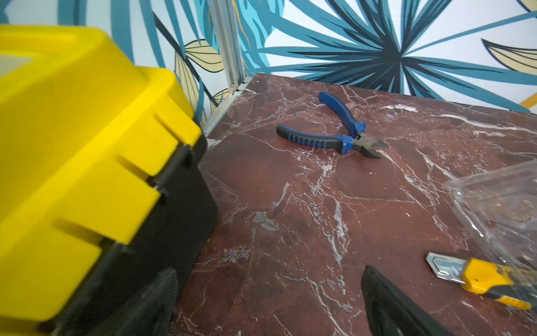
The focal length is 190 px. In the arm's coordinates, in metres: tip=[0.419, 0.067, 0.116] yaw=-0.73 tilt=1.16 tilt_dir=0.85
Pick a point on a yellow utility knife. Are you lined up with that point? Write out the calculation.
Yellow utility knife: pixel (479, 279)
Where the gripper would land if lowered vertically: (270, 301)
Gap right in the picture ≈ 0.181 m
Gap up in the picture ≈ 0.011 m
Picture right, in the arm's axes = (cos(yaw), sin(yaw)) = (cos(-0.73), sin(-0.73)) = (0.745, -0.667)
Picture up, in the arm's axes = (-sin(yaw), cos(yaw)) = (0.667, 0.745)
Move = gap right · picture right + gap up · picture up = 0.181 · (0.745, -0.667) + 0.011 · (0.667, 0.745) = (0.142, -0.113) m
New position = tip + move = (0.419, 0.067) + (0.142, -0.113) = (0.561, -0.046) m
Distance to move = √(0.142² + (-0.113)²) = 0.181 m
Lined up (within 0.02 m)? 0.181 ≥ 0.02, so no
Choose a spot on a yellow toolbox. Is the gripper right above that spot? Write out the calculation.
Yellow toolbox: pixel (73, 145)
Where the gripper would land if lowered vertically: (270, 301)
Gap right in the picture ≈ -0.073 m
Gap up in the picture ≈ 0.030 m
Picture right, in the arm's axes = (cos(yaw), sin(yaw)) = (cos(-0.73), sin(-0.73)) = (0.745, -0.667)
Picture up, in the arm's axes = (-sin(yaw), cos(yaw)) = (0.667, 0.745)
Move = gap right · picture right + gap up · picture up = -0.073 · (0.745, -0.667) + 0.030 · (0.667, 0.745) = (-0.034, 0.071) m
New position = tip + move = (0.419, 0.067) + (-0.034, 0.071) = (0.385, 0.138) m
Distance to move = √((-0.034)² + 0.071²) = 0.079 m
Lined up (within 0.02 m)? 0.079 ≥ 0.02, so no
